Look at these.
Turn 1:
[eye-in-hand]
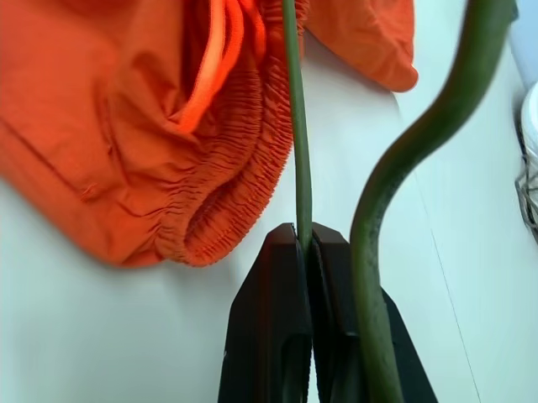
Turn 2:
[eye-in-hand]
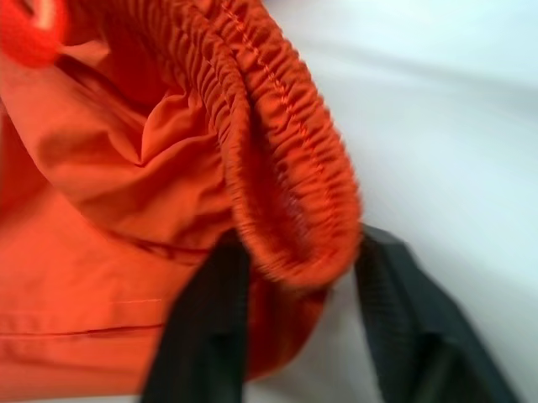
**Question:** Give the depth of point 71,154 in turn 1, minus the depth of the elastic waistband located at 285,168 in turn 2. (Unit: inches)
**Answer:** 1.6 inches

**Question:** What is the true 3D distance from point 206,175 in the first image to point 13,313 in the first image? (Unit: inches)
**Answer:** 3.2 inches

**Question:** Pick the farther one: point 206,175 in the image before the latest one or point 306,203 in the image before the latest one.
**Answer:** point 206,175 in the image before the latest one

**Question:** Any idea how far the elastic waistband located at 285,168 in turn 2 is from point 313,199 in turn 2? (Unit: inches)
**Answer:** 0.4 inches

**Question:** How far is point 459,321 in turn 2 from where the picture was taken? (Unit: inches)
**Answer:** 2.5 inches

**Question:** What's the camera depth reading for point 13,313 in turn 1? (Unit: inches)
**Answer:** 4.3 inches

